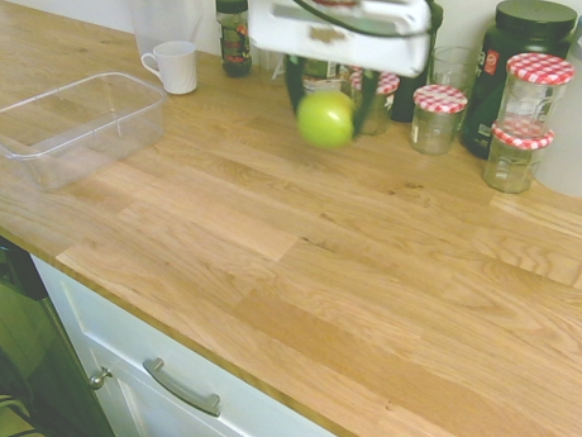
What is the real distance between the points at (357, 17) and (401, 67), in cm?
7.1
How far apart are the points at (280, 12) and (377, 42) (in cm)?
11.5
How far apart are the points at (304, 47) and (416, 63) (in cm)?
12.7
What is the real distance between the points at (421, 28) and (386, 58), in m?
0.047
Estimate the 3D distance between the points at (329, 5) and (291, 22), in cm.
5.6
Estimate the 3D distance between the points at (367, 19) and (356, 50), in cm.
3.4
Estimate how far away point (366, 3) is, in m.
0.497
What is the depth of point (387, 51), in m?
0.527
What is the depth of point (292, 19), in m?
0.548
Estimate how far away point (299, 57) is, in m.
0.579
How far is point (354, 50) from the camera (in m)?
0.540
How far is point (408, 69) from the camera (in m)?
0.530
